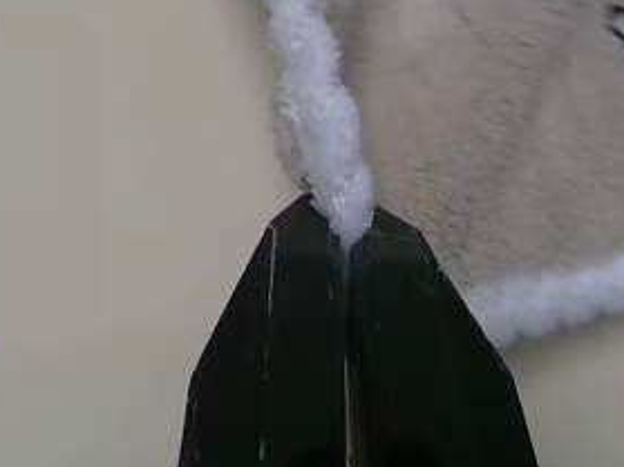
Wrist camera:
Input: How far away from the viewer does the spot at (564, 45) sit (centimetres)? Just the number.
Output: 17.9
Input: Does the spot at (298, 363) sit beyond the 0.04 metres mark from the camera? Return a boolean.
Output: true
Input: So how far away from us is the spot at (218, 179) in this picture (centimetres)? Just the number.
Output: 17.9
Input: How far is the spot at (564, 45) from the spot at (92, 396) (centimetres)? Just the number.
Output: 11.6
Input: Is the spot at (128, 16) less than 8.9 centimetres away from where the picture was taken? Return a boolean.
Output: false
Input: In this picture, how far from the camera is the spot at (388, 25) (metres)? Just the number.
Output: 0.169
